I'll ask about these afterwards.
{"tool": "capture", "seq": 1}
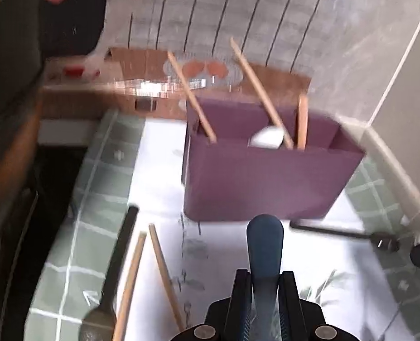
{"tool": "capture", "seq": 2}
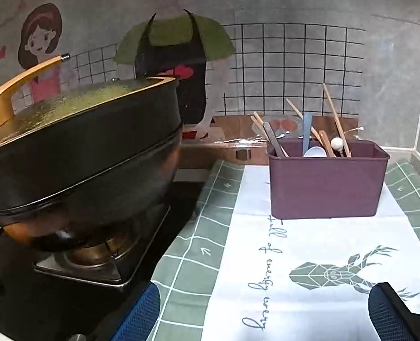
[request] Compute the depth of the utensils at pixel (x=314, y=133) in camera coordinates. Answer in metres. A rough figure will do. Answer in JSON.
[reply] {"answer_m": 0.44}
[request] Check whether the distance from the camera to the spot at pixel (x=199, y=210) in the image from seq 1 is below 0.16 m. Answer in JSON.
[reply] {"answer": false}
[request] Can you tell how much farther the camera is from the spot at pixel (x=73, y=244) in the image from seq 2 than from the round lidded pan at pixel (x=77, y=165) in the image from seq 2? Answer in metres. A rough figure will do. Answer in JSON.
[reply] {"answer_m": 0.05}
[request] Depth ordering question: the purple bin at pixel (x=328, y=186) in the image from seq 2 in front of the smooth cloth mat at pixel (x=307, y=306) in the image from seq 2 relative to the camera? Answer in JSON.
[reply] {"answer": false}
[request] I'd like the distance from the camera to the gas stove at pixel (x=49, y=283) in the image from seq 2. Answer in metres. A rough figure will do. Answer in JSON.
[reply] {"answer_m": 0.34}
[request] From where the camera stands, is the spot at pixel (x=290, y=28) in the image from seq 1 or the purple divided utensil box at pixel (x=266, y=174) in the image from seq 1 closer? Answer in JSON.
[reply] {"answer": "purple divided utensil box at pixel (x=266, y=174) in the image from seq 1"}
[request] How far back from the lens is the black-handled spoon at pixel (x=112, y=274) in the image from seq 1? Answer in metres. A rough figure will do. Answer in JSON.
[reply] {"answer_m": 0.23}
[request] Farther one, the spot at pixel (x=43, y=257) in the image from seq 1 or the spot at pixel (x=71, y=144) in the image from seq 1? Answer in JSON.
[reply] {"answer": "spot at pixel (x=71, y=144) in the image from seq 1"}
